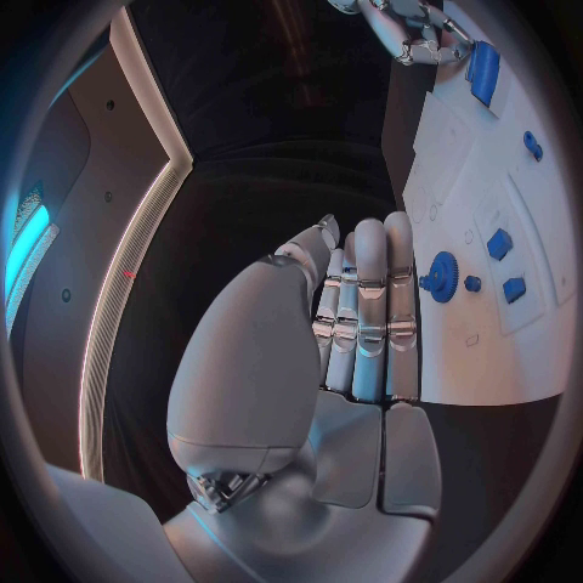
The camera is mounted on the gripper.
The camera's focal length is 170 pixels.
- What's the range from the camera to the gear at 441,271 (cm)? A rough figure will do.
- 18 centimetres.
- the depth at the spot at 413,185 (cm)? A rough figure will do.
- 28 centimetres.
- Find the distance between the spot at 419,141 and the gear at 441,271. (Unit: cm) A rough figure will do.
- 24 centimetres.
- How far does the spot at 330,179 lie from the point of view of this shot (cm)? A rough figure will do.
- 79 centimetres.
- Please tell me the depth of the spot at 168,136 as seen from the camera. (Unit: cm) A rough figure will do.
- 107 centimetres.
- Length of the straight line joining the spot at 339,125 and the spot at 168,136 (cm)? A rough figure will do.
- 162 centimetres.
